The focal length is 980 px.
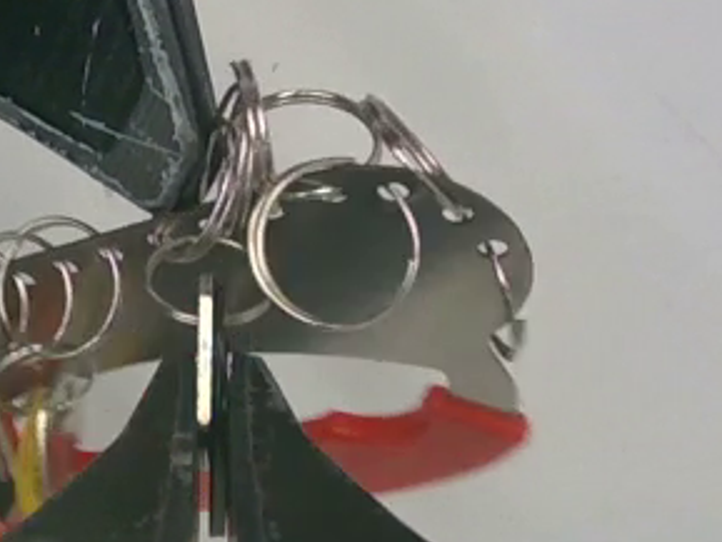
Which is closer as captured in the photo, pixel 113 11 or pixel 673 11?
pixel 113 11

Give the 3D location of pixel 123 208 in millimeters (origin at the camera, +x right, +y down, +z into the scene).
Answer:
(-111, -29, 447)

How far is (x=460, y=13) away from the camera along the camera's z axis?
1.813 feet

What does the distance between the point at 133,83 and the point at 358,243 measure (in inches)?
1.65

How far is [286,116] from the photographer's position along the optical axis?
49.3cm

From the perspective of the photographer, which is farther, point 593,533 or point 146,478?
point 593,533

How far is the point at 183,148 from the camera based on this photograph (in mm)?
145

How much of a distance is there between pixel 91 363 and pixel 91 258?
1.7 cm

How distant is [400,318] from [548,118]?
39.4cm

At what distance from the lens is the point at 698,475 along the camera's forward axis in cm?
42.8

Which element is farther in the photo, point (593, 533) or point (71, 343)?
point (593, 533)

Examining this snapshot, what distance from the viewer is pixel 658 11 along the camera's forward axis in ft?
1.894

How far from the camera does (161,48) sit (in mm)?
144

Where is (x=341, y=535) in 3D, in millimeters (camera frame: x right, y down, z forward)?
(-2, 22, 83)

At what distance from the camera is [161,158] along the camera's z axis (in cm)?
14.6

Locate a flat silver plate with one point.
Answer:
[443,310]

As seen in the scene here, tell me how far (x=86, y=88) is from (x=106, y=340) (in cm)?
3.9

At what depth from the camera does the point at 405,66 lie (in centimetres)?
52.4
